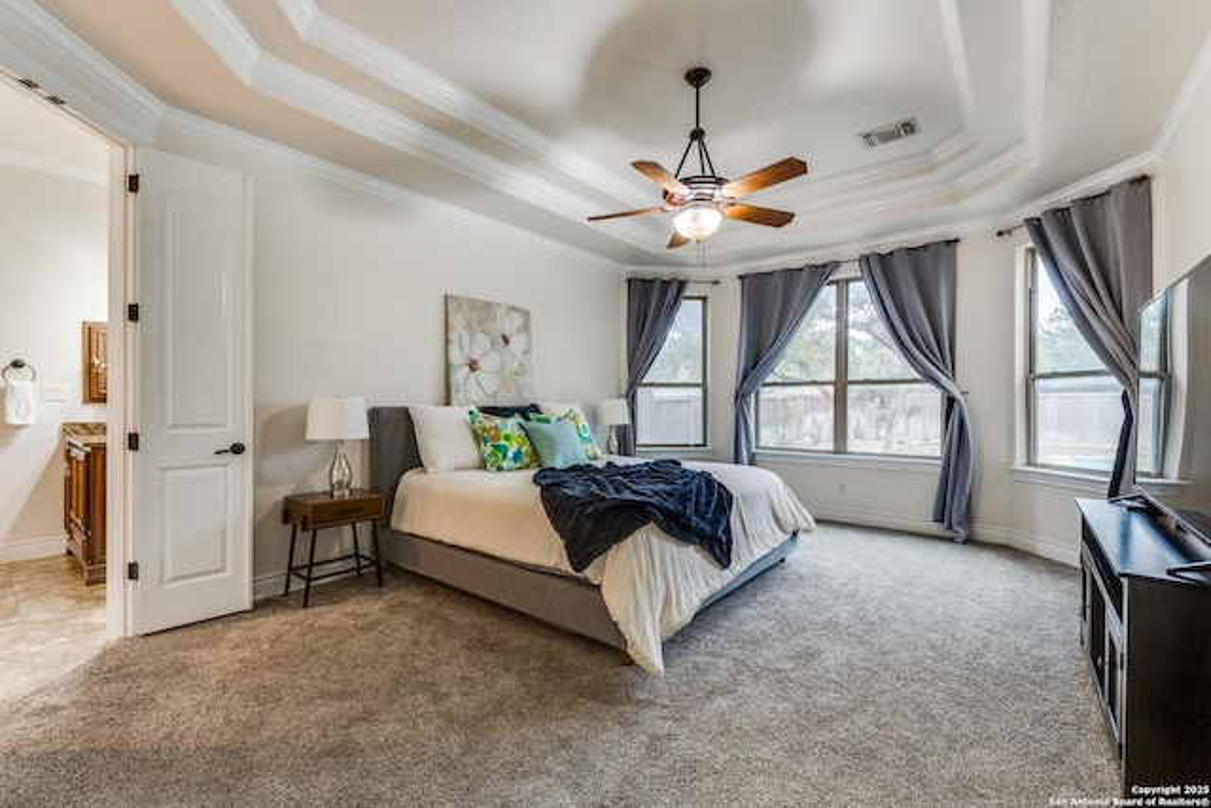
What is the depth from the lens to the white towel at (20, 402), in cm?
387.7
